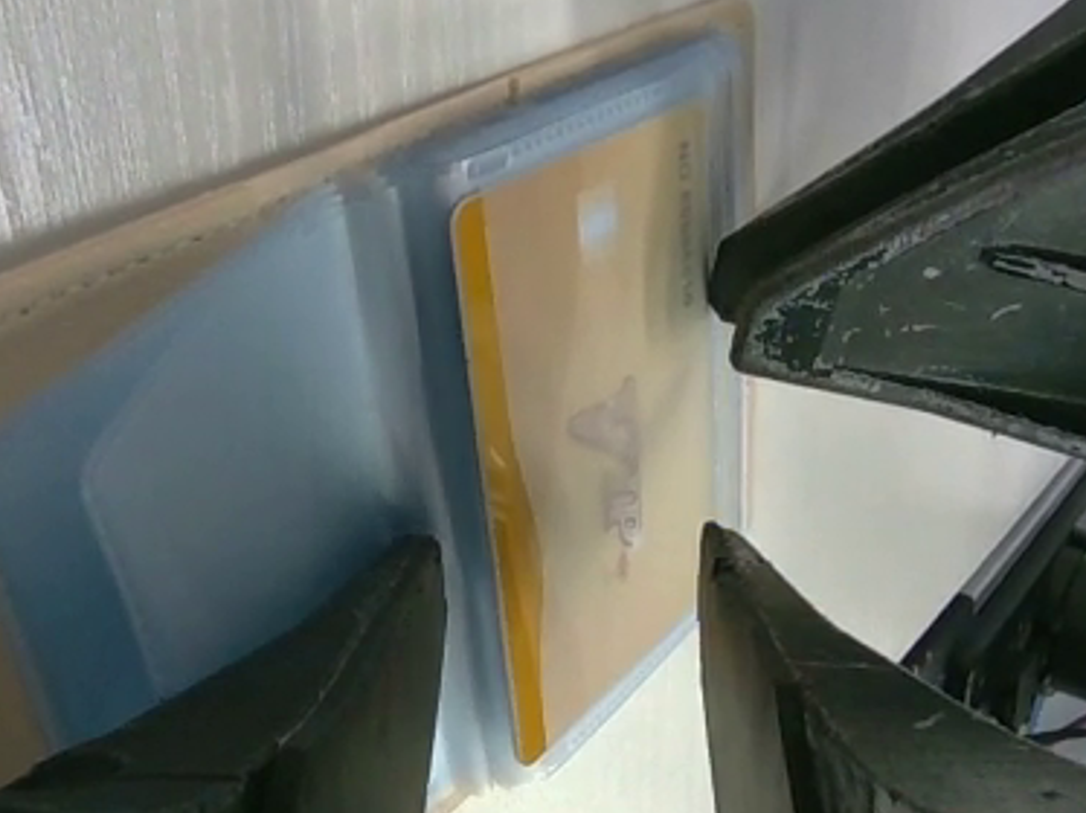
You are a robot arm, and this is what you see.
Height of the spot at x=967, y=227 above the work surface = 5 centimetres.
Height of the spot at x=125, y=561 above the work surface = 0 centimetres.
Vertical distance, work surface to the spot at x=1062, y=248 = 6 centimetres.
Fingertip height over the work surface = 2 centimetres.
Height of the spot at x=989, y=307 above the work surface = 5 centimetres.
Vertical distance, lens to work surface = 10 centimetres.
